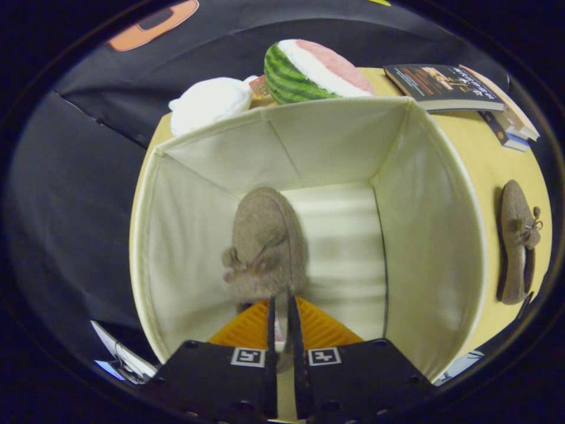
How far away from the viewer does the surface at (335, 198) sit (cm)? 24.6
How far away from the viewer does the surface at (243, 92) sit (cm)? 26.6
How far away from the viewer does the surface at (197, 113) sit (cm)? 24.8
